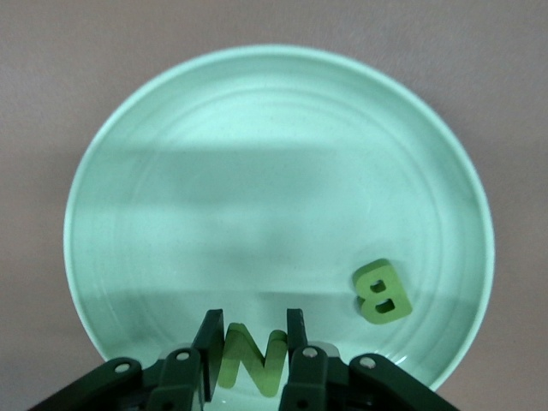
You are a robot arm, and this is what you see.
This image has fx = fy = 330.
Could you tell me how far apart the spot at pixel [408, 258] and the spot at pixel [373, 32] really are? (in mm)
Close to 108 millimeters.
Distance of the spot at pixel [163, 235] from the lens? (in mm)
175 millimeters, roughly.
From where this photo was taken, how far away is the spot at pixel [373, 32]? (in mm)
148 millimeters, roughly.
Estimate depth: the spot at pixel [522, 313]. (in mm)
Depth: 171 millimeters.
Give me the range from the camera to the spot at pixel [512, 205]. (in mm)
Depth: 160 millimeters.
